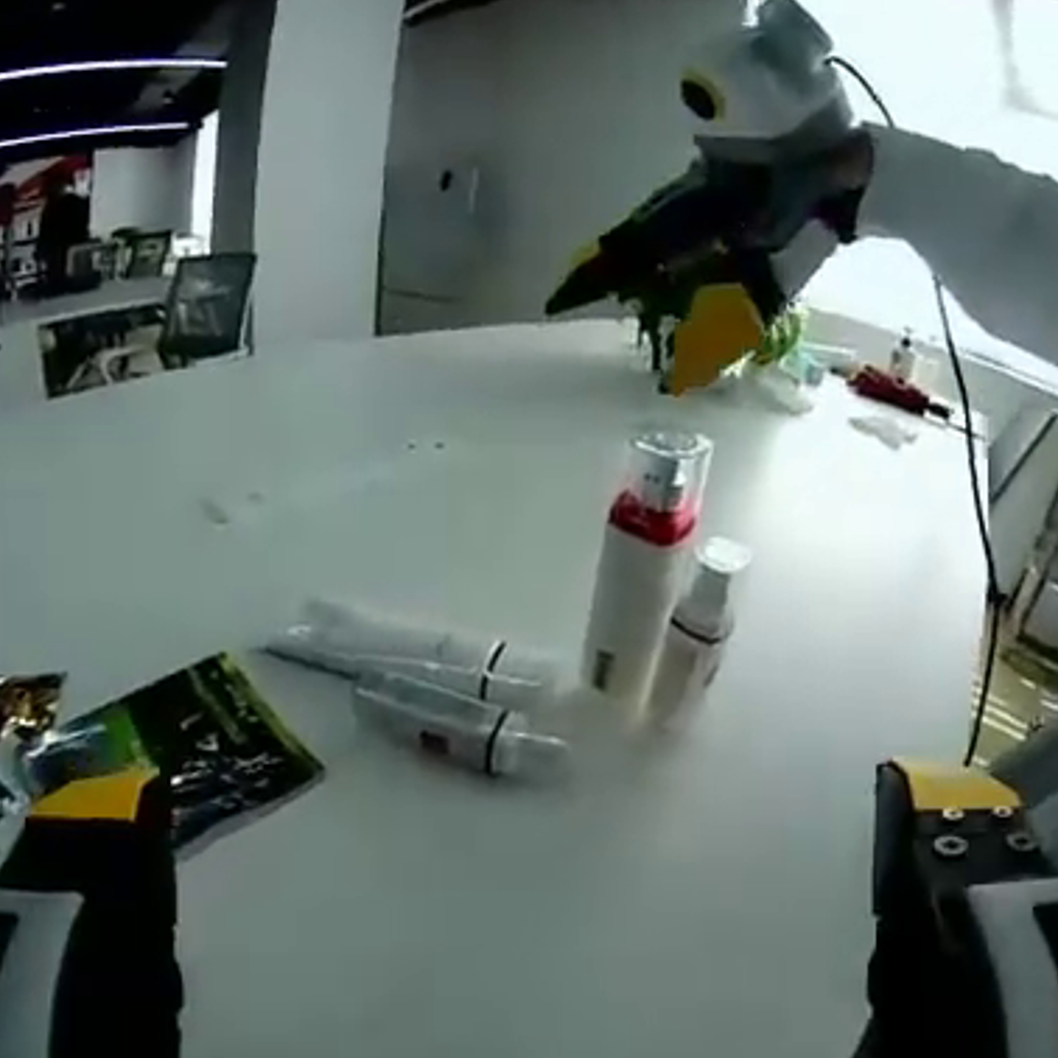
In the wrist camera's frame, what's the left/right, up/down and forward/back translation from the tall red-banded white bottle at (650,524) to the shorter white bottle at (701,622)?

right by 3 cm, down by 5 cm and back by 0 cm

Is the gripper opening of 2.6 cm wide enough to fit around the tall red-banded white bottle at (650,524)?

no

